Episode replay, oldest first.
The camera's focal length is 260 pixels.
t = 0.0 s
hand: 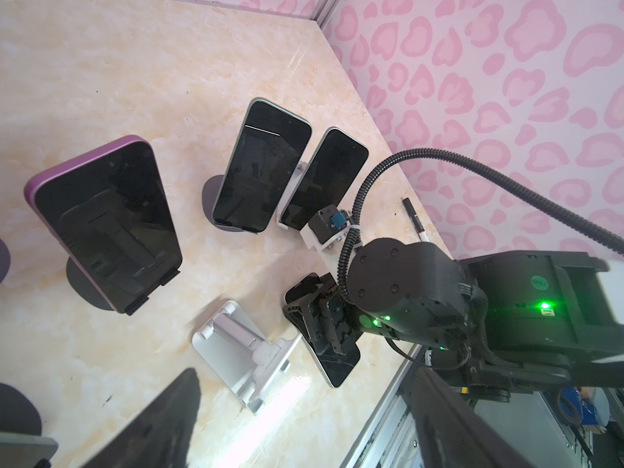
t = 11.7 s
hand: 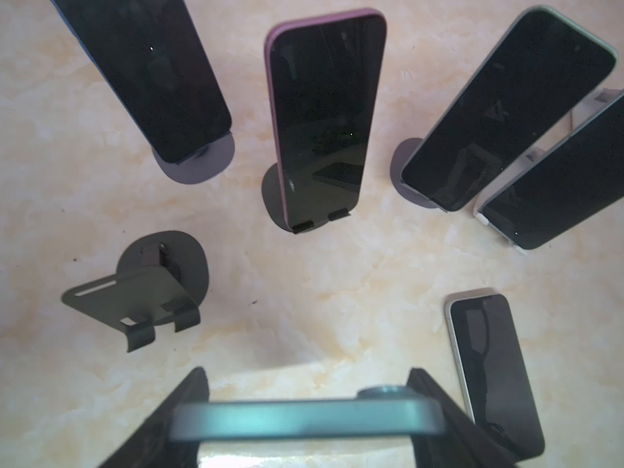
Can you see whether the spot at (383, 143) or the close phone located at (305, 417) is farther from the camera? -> The farther one is the spot at (383, 143).
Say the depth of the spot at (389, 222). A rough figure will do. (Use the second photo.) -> About 0.30 m from the camera.
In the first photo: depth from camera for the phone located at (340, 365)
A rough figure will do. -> Looks like 0.38 m.
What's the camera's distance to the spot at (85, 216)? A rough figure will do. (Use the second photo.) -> About 0.25 m from the camera.
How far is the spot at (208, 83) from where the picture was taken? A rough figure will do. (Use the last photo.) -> 0.21 m or so.
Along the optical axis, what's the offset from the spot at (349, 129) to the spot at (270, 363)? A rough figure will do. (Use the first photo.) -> Depth difference is -0.35 m.
